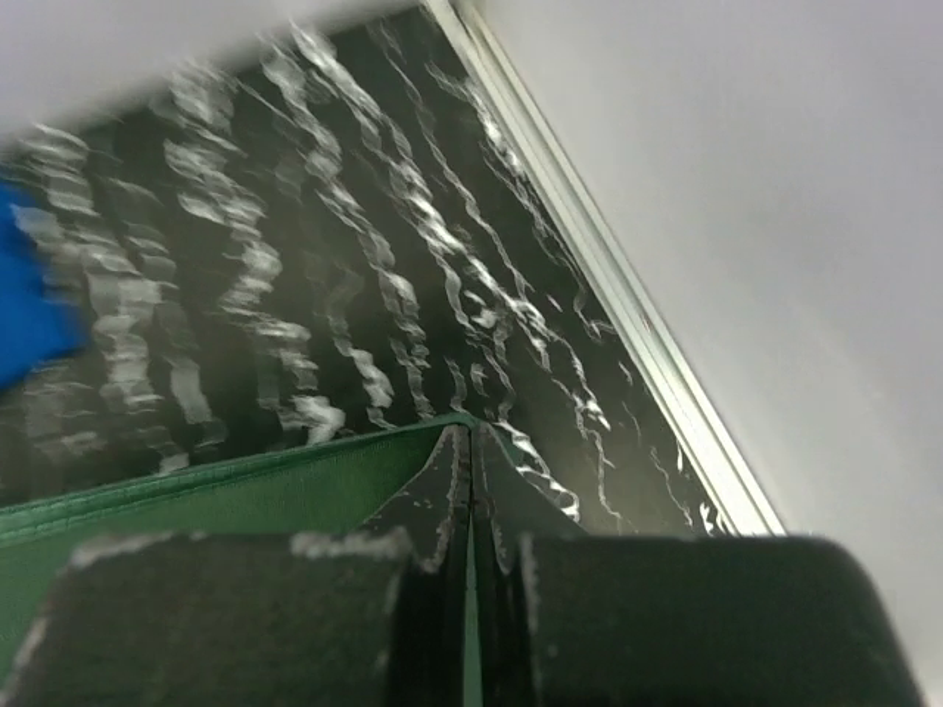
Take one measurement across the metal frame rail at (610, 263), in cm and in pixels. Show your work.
True size ≈ 4.2 cm
Edges: (586, 278), (625, 255)
Size in the image = √((625 - 586)² + (278 - 255)²) = 45 px
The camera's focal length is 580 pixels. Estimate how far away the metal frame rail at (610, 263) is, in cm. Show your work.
Depth = focal length × true size / size in the image = 580 × 4.2 / 45 = 54.1 cm
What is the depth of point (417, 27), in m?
0.558
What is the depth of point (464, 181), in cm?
52.5
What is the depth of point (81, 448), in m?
0.463
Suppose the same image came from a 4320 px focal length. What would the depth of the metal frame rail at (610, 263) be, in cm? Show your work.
Depth = focal length × true size / size in the image = 4320 × 4.2 / 45 = 403.2 cm
